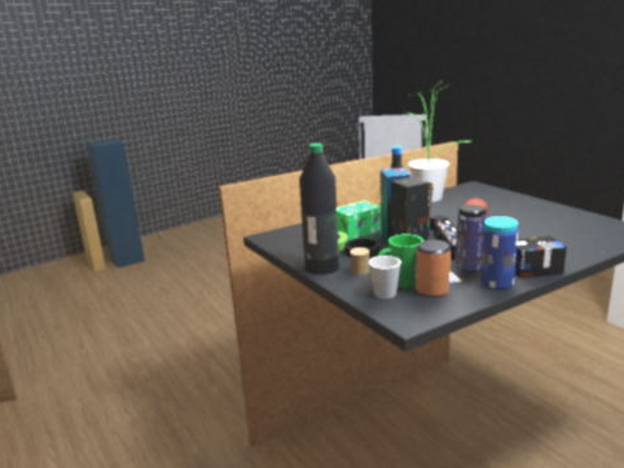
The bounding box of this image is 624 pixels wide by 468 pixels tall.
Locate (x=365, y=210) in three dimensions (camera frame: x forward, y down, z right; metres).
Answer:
(1.647, -0.068, 0.152)

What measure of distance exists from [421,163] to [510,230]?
0.75 m

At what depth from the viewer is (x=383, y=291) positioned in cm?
127.5

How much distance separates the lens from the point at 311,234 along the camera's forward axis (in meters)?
1.40

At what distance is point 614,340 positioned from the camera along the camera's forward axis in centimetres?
260.0

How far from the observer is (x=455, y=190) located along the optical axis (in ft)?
6.73

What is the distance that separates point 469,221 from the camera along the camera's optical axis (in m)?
1.34

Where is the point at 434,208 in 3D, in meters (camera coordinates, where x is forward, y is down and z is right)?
(1.870, -0.082, 0.395)

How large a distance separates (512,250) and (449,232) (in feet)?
0.98

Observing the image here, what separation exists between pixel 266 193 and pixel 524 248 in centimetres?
83.0

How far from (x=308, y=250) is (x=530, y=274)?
1.725ft

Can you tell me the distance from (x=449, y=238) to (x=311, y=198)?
1.301 feet

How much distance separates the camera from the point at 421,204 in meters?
1.47

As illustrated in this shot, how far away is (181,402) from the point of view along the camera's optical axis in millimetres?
2365

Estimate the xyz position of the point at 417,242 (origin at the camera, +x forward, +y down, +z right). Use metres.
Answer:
(1.354, 0.020, 0.247)

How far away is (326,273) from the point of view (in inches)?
56.10

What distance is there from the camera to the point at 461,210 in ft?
4.45
